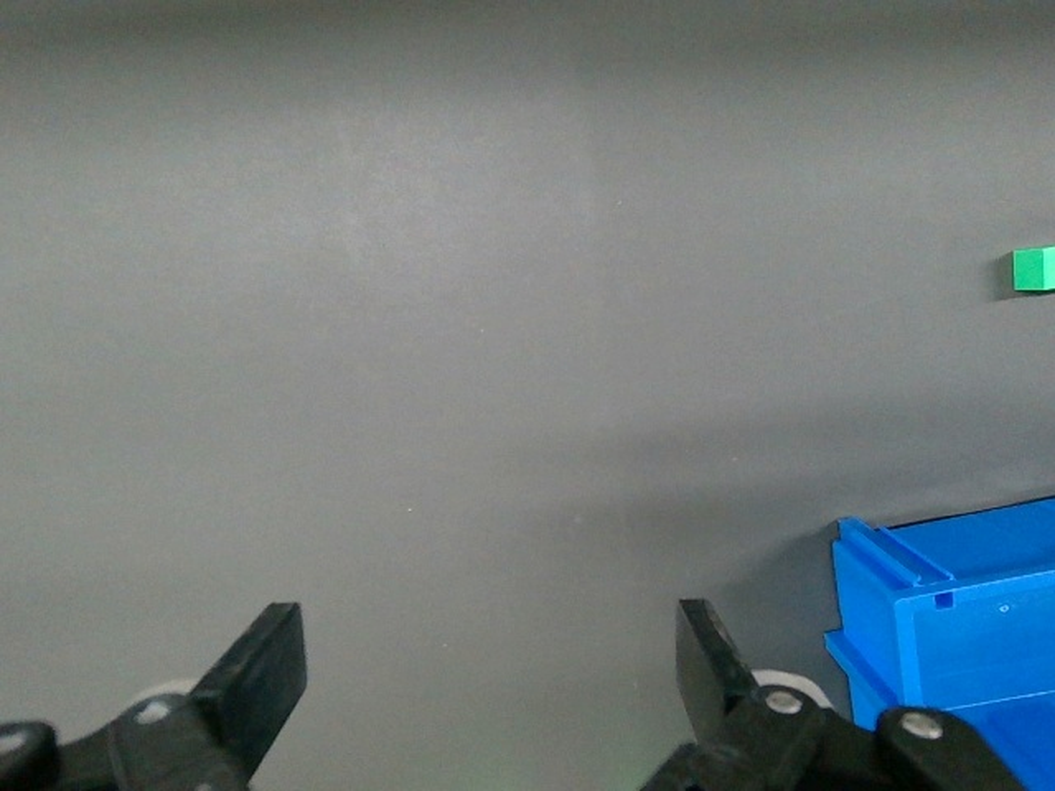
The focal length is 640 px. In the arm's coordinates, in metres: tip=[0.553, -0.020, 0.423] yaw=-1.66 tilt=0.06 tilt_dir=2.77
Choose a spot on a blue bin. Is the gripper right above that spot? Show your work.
Blue bin: pixel (947, 600)
Spot straight below the gripper: (529, 401)
Offset right in the picture ≈ 0.302 m
Offset up in the picture ≈ -0.129 m
Picture right, in the arm's axes = (cos(yaw), sin(yaw)) = (cos(-1.66), sin(-1.66)) = (-0.089, -0.996)
Picture up, in the arm's axes = (-sin(yaw), cos(yaw)) = (0.996, -0.089)
Move = offset right × picture right + offset up × picture up = 0.302 × (-0.089, -0.996) + (-0.129) × (0.996, -0.089) = (-0.155, -0.289) m
Target = tip + move = (0.553, -0.020) + (-0.155, -0.289) = (0.398, -0.309) m
Distance to move = √((-0.155)² + (-0.289)²) = 0.328 m
Lined up (within 0.02 m)? 0.328 ≥ 0.02, so no
